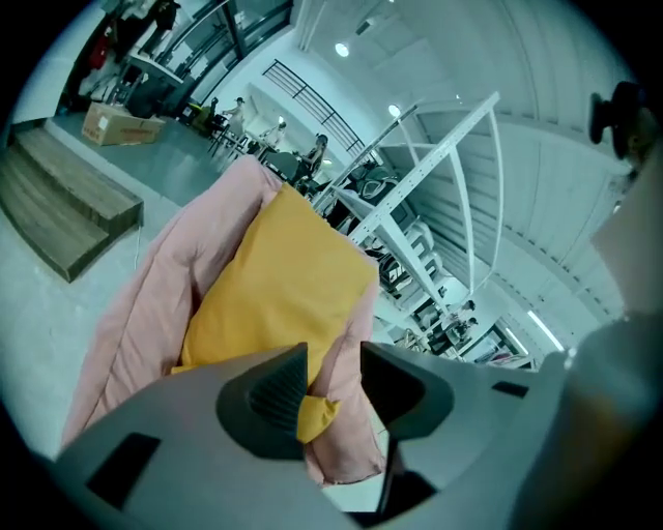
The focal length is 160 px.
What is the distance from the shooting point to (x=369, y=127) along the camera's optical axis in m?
4.15

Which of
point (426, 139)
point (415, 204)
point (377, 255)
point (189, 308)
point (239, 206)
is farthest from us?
point (377, 255)

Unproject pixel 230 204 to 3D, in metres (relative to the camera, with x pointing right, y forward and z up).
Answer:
(-0.234, 0.309, 0.143)

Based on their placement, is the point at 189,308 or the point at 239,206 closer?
the point at 189,308

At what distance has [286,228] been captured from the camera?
0.33m

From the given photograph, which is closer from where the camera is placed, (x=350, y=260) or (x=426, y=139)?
(x=350, y=260)

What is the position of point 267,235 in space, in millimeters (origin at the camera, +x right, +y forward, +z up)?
(-132, 303, 63)

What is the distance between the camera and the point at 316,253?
354 mm

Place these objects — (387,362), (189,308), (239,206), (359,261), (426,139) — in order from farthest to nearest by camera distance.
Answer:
(426,139) → (359,261) → (239,206) → (189,308) → (387,362)

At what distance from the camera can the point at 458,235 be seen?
0.95 m

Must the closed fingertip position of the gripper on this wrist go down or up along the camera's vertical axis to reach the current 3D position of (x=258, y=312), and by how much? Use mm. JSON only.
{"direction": "down", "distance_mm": 34}

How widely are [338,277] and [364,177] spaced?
2.481 feet

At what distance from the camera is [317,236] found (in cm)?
36.1

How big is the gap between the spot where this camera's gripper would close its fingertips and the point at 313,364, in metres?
0.32

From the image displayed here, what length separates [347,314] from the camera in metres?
0.43

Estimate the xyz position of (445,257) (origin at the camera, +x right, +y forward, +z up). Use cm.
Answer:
(125.2, 149.7, 10.0)

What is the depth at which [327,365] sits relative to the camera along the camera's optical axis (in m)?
0.43

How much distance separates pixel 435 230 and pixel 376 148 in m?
0.88

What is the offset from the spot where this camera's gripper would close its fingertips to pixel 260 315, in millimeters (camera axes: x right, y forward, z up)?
(-144, 165, -40)

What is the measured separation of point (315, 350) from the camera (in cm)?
35.3

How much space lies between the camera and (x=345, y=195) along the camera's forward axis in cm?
81.3

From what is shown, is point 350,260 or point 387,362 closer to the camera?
point 387,362

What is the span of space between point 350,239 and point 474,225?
1560 millimetres

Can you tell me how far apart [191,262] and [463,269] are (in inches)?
74.97

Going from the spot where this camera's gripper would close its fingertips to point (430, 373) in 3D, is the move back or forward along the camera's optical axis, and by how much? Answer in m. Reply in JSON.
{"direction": "back", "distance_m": 0.059}

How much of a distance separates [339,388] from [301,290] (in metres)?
0.31

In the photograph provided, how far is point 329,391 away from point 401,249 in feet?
2.04
